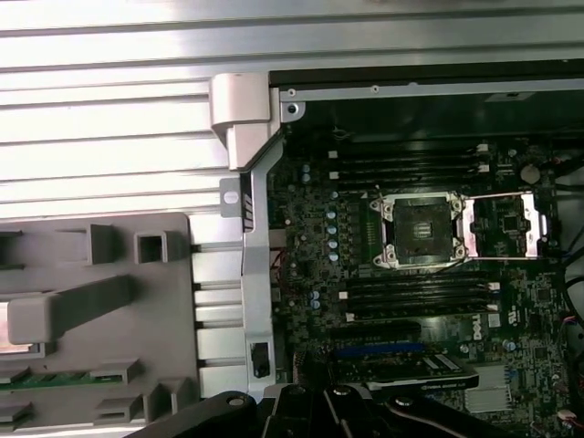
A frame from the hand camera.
Roughly how far is the CPU socket at (420, 228) from the surface at (50, 302) in the actual scene? 0.316 meters.
Give the depth of the surface at (426, 321) relative to the camera. 0.360 meters.
Which is nearer to the camera, would you say: the surface at (374, 410) or the surface at (436, 52)? The surface at (374, 410).
Does the CPU socket at (420, 228) fall at a range of less than 0.88 meters from the camera? Yes.
